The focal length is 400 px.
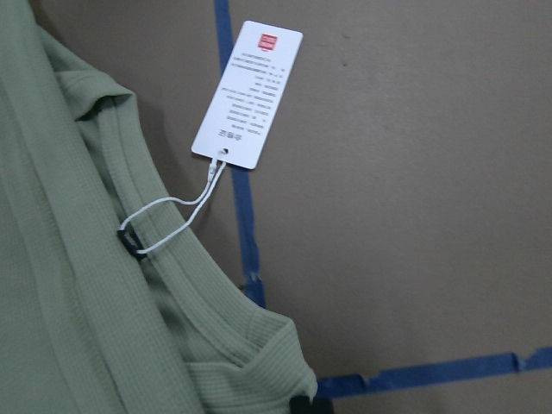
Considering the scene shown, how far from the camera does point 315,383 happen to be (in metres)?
0.165

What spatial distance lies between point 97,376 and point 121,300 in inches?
1.48

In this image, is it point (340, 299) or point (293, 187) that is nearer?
point (340, 299)

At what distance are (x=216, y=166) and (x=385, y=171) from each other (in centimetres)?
9.9

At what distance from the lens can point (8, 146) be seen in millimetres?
221

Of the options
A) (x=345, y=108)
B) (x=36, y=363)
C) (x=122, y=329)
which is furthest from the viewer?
(x=345, y=108)

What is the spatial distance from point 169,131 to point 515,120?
20.8 cm

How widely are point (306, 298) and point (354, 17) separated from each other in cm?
18.4

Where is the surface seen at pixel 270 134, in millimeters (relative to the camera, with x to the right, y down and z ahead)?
(-4, -43, 241)

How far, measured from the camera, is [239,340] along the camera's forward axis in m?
0.180

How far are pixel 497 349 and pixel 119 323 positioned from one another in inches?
7.17

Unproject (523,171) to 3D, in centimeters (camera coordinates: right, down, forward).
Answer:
(14.0, -2.0, 22.6)

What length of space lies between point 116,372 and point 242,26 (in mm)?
218

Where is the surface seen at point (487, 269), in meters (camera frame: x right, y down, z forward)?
(0.111, 0.034, 0.210)

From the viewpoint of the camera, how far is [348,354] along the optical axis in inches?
7.91

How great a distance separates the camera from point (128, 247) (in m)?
0.192

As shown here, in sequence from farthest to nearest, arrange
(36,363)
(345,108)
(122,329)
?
1. (345,108)
2. (36,363)
3. (122,329)

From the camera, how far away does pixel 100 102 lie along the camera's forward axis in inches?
9.15

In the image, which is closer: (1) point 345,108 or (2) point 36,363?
(2) point 36,363

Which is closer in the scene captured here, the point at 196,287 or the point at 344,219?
the point at 196,287

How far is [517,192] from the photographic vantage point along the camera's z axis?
0.731 feet

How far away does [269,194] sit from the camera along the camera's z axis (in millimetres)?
229

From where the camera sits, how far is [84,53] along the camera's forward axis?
26.5cm
